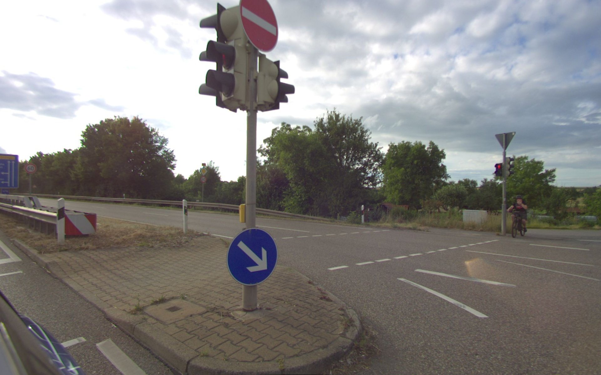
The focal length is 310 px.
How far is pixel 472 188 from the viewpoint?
60029mm

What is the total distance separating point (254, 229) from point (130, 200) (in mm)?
35474

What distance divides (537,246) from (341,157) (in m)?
11.1

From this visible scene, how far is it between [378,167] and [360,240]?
10.9 m

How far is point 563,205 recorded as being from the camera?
2638cm

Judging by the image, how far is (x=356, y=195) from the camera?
21.1 meters

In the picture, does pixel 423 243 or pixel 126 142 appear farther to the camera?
pixel 126 142

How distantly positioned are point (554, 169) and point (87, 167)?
76.2 meters

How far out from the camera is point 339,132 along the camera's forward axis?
63.7 feet

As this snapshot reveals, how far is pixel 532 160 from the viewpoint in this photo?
2074 inches

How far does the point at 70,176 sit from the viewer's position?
59.2 meters

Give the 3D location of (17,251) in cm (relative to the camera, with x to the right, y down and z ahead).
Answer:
(-662, 150, 743)

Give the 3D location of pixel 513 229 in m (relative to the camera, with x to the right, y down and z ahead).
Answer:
(8.82, 1.69, 12.64)

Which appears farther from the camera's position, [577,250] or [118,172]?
[118,172]

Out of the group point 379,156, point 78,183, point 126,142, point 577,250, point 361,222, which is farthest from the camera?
point 78,183

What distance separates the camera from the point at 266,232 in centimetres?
1259

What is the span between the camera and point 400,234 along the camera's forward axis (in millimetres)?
13618

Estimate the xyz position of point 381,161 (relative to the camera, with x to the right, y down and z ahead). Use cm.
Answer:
(572, -166, 2097)

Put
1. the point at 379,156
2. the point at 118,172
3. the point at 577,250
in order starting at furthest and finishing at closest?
the point at 118,172 > the point at 379,156 > the point at 577,250

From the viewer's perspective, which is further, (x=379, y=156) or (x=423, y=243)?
(x=379, y=156)

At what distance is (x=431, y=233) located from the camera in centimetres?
1408

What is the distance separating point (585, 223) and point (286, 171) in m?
22.0

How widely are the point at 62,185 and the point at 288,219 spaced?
7004 centimetres
